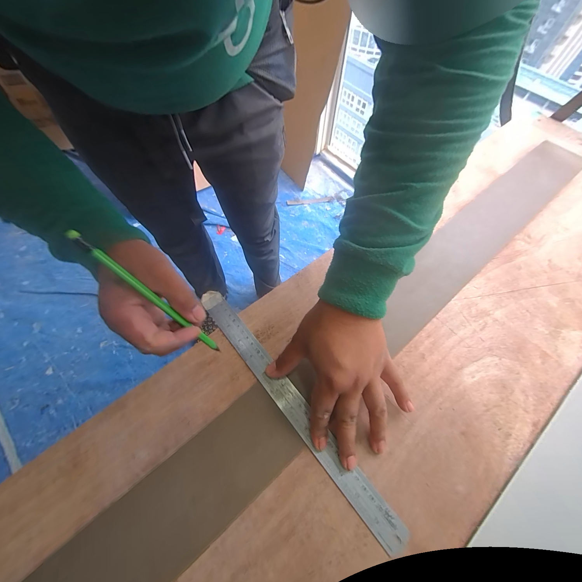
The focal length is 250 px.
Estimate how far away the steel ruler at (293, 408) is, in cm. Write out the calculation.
Edge pixels: (210, 291), (403, 550)
Actual size ≈ 37.4 cm
Apparent size = sqrt((403 - 210)^2 + (550 - 291)^2) = 323 px
Depth = focal length * actual size / apparent size = 250 * 37.4 / 323 = 28.9 cm
